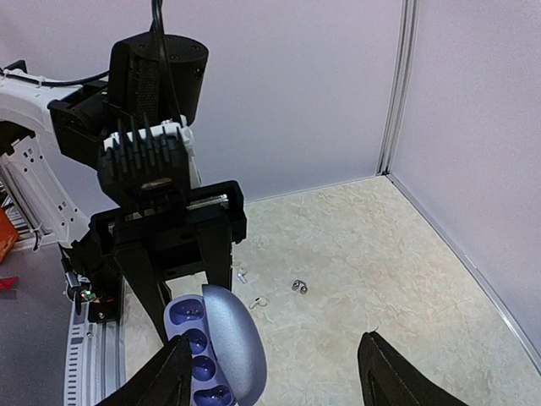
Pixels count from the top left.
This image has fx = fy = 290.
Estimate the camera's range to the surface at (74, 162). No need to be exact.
Around 23 in.
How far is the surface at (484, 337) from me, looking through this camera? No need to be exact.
Around 16 in.
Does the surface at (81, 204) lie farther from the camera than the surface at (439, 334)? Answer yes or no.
Yes.
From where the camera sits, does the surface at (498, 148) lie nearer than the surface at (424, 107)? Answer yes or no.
Yes.
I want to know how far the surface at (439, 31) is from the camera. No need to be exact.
Around 19 in.
